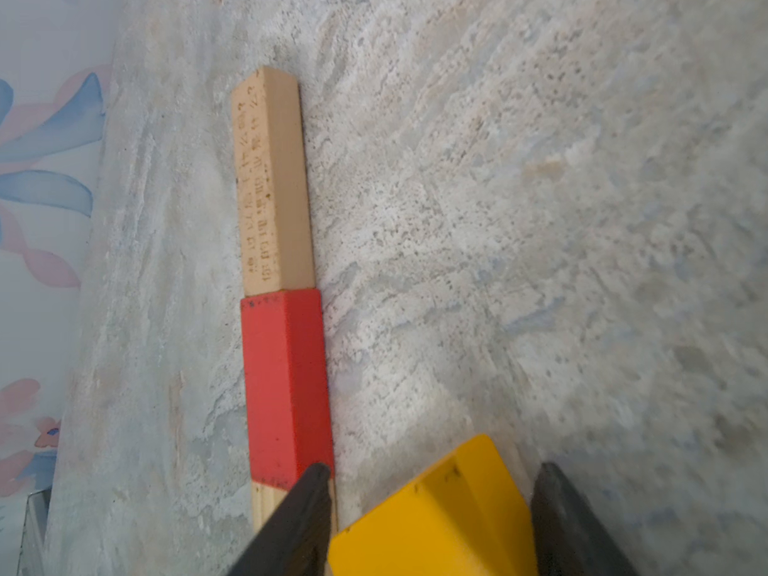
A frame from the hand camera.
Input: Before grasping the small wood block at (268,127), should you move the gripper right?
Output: No.
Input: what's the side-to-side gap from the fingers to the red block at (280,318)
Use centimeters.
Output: Left: 5.1 cm.
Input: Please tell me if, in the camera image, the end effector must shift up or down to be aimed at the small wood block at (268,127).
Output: Up.
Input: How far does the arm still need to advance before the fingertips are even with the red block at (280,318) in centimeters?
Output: 5.0 cm.
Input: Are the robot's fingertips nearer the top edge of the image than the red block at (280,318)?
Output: No.
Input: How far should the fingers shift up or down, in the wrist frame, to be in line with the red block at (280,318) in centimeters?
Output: Up: 0.7 cm.
